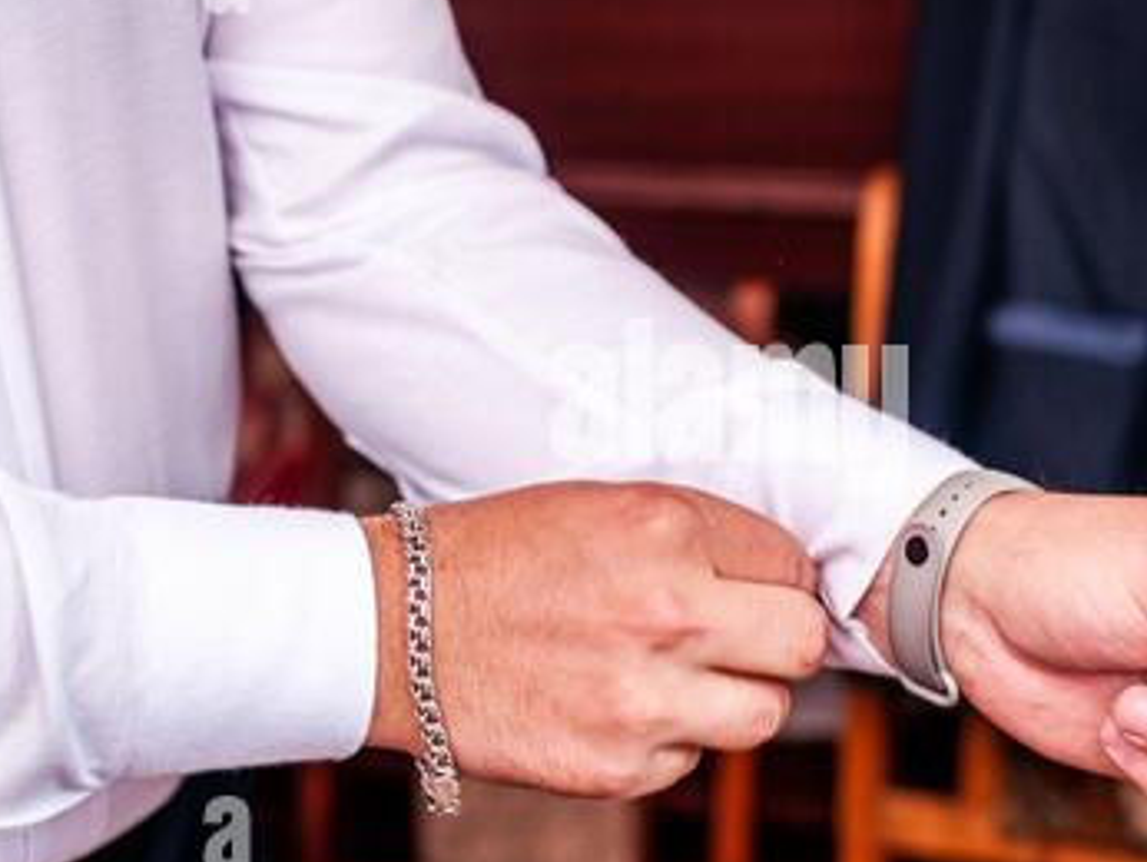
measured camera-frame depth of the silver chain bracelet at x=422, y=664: 71 cm
